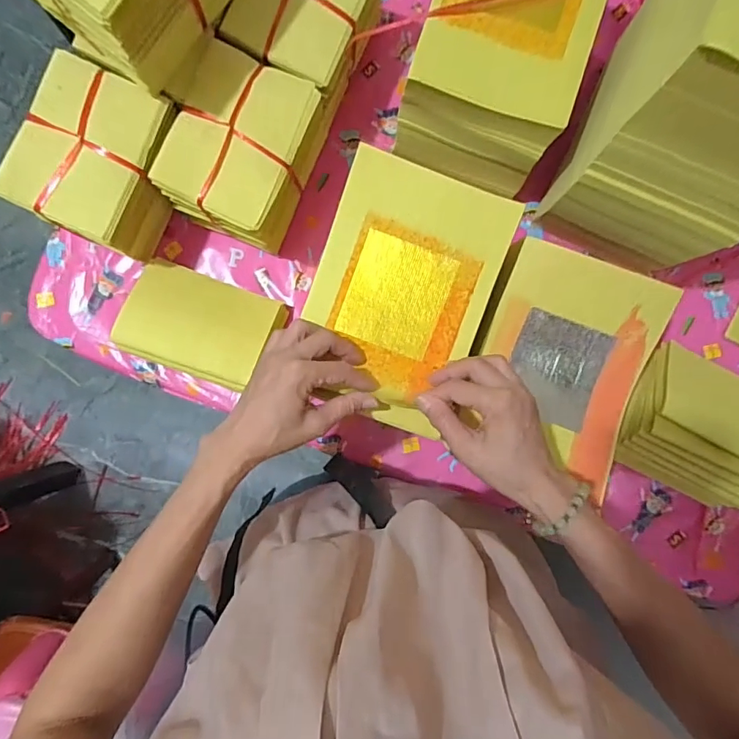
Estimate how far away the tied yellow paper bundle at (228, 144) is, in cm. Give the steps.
Edges: (280, 69), (208, 226)
Actual size: about 19.5 cm
Size in the image = sqrt((280 - 208)^2 + (226 - 69)^2) = 173 px
Focal length: about 480 px
Distance = focal length * actual size / size in the image = 480 * 19.5 / 173 = 54.1 cm
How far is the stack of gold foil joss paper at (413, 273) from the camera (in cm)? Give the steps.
Edges: (468, 184), (378, 420)
Actual size: about 23.4 cm
Size in the image = sqrt((468 - 378)^2 + (420 - 184)^2) = 253 px
Distance = focal length * actual size / size in the image = 480 * 23.4 / 253 = 44.4 cm
